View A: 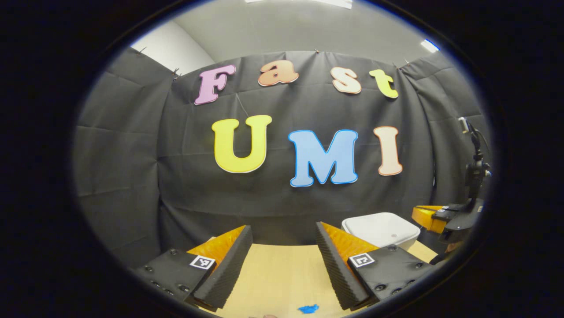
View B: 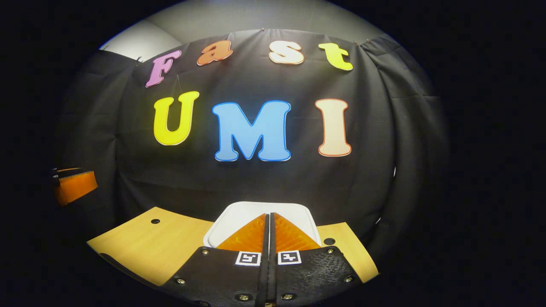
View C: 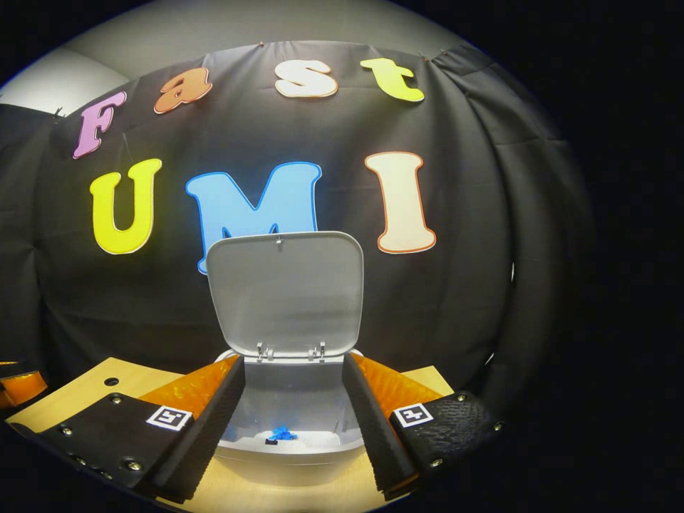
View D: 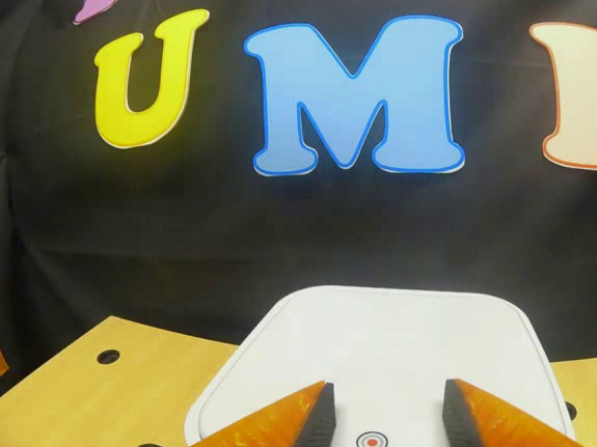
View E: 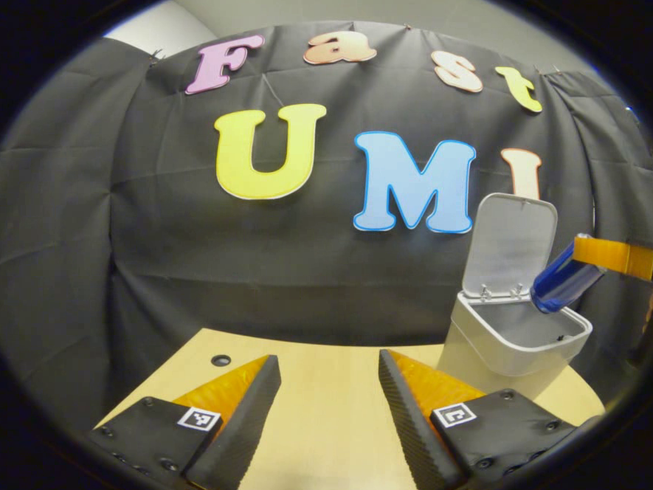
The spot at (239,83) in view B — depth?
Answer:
about 21 inches
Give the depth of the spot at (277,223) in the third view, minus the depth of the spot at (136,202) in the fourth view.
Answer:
-3 inches
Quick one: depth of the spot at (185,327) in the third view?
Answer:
about 20 inches
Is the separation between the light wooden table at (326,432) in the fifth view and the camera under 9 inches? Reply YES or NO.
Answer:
NO
